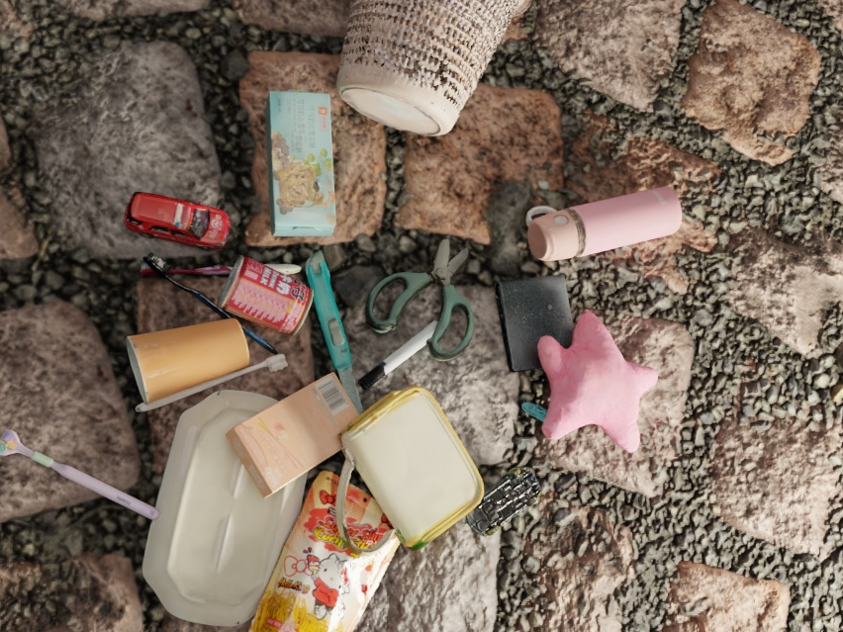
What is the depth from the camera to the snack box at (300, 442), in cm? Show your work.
Edge pixels: (243, 465), (351, 401)
Real size parallel to the image plane ≈ 14.2 cm
Size in pixels = √((351 - 243)² + (465 - 401)²) = 126 px
Focal length ≈ 910 px
Distance from the camera = focal length · real size / size in pixels = 910 · 14.2 / 126 = 102.6 cm
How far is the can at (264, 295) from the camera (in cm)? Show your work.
Edge pixels: (227, 280), (306, 316)
Real size parallel to the image plane ≈ 10.1 cm
Size in pixels = √((306 - 227)² + (316 - 280)²) = 87 px
Distance from the camera = focal length · real size / size in pixels = 910 · 10.1 / 87 = 105.6 cm
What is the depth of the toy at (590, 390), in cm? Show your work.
Edge pixels: (585, 311), (633, 452)
Real size parallel to the image plane ≈ 18.6 cm
Size in pixels = √((633 - 585)² + (452 - 311)²) = 149 px
Distance from the camera = focal length · real size / size in pixels = 910 · 18.6 / 149 = 113.6 cm
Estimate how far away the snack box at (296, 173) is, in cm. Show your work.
Edge pixels: (296, 90), (305, 237)
Real size parallel to the image plane ≈ 17.8 cm
Size in pixels = √((305 - 296)² + (237 - 90)²) = 147 px
Distance from the camera = focal length · real size / size in pixels = 910 · 17.8 / 147 = 110.2 cm
